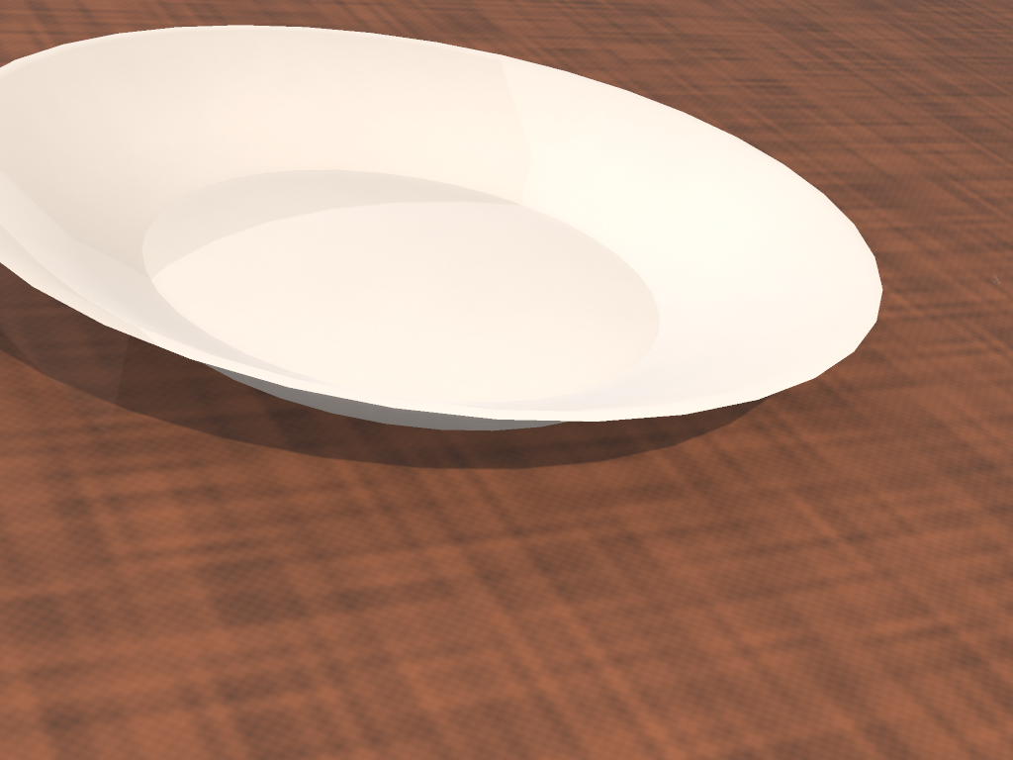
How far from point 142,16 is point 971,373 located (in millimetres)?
242

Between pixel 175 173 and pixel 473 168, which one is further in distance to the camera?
pixel 473 168

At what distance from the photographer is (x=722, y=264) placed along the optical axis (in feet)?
1.219

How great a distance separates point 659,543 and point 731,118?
22.5cm

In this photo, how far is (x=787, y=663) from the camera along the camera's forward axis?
26.8 centimetres

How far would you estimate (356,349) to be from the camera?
0.324 metres

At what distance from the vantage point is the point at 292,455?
29.6 cm

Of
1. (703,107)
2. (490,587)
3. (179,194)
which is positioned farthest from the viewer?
(703,107)

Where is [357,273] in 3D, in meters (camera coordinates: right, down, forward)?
(-0.029, -0.021, 0.353)

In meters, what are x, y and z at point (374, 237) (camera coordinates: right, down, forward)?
(-0.027, -0.029, 0.369)

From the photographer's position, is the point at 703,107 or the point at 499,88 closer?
the point at 499,88

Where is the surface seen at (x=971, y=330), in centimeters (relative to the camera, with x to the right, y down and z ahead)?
(10.1, -1.1, 39.1)

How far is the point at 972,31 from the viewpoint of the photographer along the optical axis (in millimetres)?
622

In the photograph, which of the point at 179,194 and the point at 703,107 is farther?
the point at 703,107

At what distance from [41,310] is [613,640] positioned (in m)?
0.127

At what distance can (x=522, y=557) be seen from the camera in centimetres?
28.1

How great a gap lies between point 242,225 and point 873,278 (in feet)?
0.411

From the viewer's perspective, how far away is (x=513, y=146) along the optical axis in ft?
1.348

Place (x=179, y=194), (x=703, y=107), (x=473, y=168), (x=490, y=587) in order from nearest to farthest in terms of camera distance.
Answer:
(x=490, y=587) → (x=179, y=194) → (x=473, y=168) → (x=703, y=107)

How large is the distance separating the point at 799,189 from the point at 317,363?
4.82 inches

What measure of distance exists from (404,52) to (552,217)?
0.060 m

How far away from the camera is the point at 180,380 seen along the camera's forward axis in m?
0.312

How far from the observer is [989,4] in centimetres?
66.1
